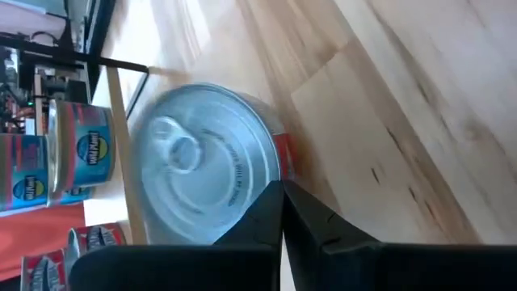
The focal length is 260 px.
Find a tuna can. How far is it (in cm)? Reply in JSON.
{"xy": [24, 162], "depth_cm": 26.3}
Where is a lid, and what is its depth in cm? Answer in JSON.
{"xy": [207, 161], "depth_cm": 12.5}
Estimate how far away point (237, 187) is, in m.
0.119
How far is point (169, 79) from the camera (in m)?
0.260
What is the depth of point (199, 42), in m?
0.215
